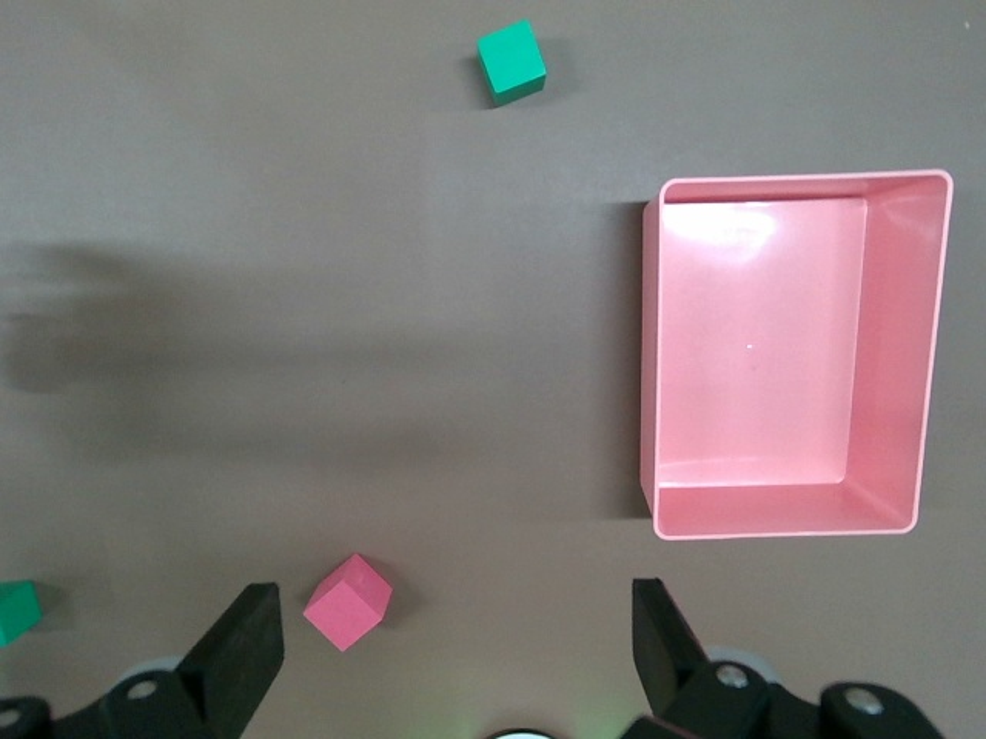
> how wide would u say the green cube at pixel x=512, y=60 is
A: 9 centimeters
B: 5 centimeters
C: 3 centimeters
B: 5 centimeters
> How far does the camera sit from the green cube at pixel x=512, y=60?
A: 111 centimeters
B: 25 centimeters
C: 53 centimeters
C: 53 centimeters
> please estimate depth for the pink bin at pixel x=792, y=288
A: 6 centimeters
B: 61 centimeters
C: 29 centimeters
D: 14 centimeters
B: 61 centimeters
